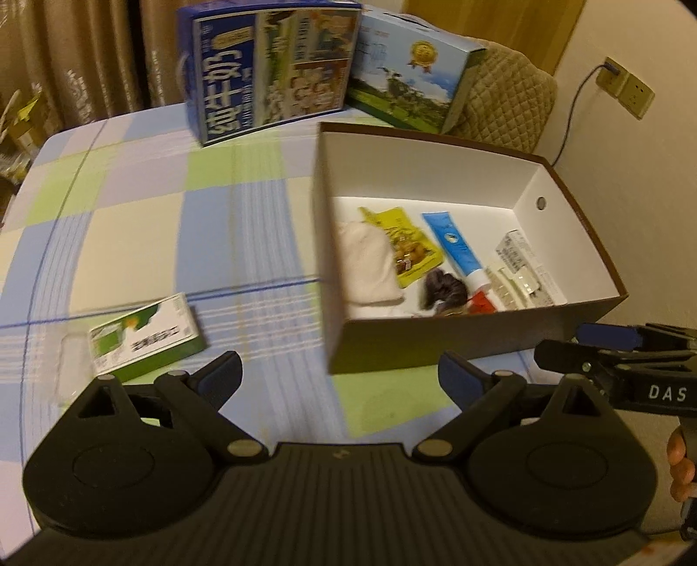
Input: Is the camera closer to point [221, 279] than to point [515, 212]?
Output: yes
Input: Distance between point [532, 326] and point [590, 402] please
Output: 23.7 cm
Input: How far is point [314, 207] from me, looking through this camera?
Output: 38.6 cm
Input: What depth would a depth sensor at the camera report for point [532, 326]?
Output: 26.9 cm
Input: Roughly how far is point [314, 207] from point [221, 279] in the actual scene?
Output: 13.9 cm
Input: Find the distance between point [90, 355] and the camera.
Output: 26.3 cm
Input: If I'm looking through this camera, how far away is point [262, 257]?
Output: 36.7 cm
